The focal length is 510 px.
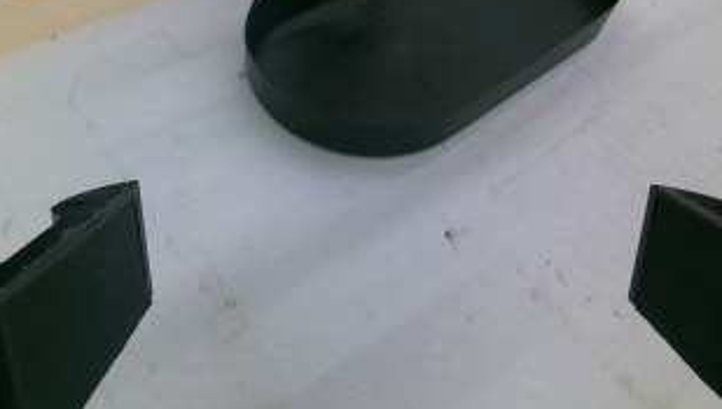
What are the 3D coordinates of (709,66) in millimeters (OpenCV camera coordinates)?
(250, -100, 368)

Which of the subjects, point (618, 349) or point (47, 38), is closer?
point (618, 349)

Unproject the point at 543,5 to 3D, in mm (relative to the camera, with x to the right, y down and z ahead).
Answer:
(136, -149, 376)

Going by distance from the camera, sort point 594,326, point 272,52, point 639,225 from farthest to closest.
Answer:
point 272,52 > point 639,225 > point 594,326

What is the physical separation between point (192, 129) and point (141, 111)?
3.3 cm

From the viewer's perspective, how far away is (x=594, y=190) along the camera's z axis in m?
0.293

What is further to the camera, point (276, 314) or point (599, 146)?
point (599, 146)

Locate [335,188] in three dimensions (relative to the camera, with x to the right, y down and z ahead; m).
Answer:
(-0.014, -0.009, 0.269)

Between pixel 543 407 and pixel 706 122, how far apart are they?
231 mm

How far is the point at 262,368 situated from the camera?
0.711ft

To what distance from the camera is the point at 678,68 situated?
362mm

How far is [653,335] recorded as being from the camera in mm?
252

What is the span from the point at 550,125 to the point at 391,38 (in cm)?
11.6

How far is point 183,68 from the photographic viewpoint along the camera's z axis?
29.7cm

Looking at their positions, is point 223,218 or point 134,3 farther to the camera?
point 134,3

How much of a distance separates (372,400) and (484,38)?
24.9 centimetres

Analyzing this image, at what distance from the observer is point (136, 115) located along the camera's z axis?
10.83 inches

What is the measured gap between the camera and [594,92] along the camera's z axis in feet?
1.103

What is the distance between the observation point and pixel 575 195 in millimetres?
289

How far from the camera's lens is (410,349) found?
0.758 feet

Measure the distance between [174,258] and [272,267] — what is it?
0.152 ft

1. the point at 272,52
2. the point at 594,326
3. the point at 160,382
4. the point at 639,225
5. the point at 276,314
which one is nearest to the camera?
the point at 160,382

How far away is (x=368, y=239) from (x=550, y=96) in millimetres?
164
